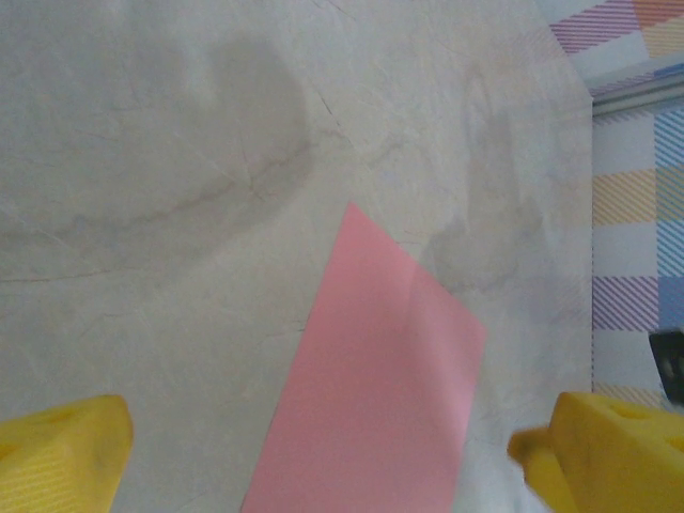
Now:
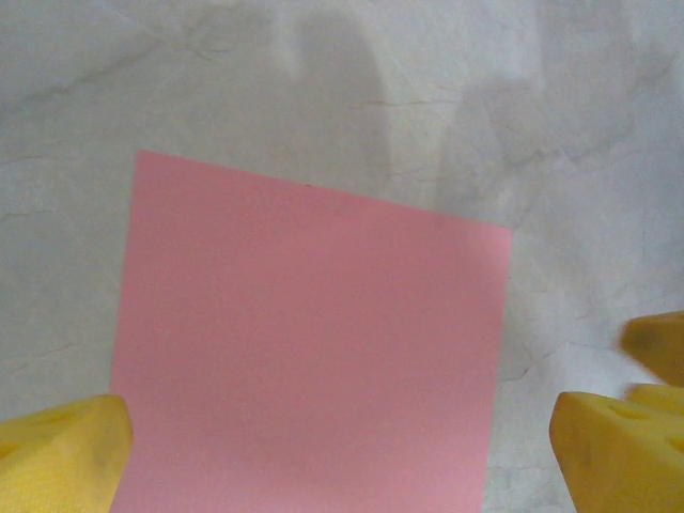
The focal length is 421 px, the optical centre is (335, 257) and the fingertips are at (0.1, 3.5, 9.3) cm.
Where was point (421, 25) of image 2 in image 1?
[397, 185]
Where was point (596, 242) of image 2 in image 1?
[494, 355]
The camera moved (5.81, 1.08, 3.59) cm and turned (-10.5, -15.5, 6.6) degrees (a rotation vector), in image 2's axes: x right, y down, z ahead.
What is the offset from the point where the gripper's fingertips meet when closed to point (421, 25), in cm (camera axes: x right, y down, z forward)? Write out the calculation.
Match in image 1: (397, 185)
Lens distortion: small
With the camera's turn undone = (397, 185) rotated by (10.5, 15.5, -6.6) degrees = (513, 77)
Disparity in x = 513 - 421 = 92 px
Pixels from centre = 513 - 335 = 178 px
Depth = (focal length * move right - pixels from centre * move ahead) / disparity = (421 * 5.81 - 178 * 3.59) / 92 = (2446.01 - 639.02) / 92 = 1806.99 / 92 = 19.6 cm
Right of the camera ~ 4.1 cm
Down from the camera ~ -10.9 cm
From the fingertips = (right, down, depth) - fingertips = (4.1, -10.9, 19.6) - (0.1, 3.5, 9.3) = (4.0, -14.4, 10.3) cm
Between the fingers? no
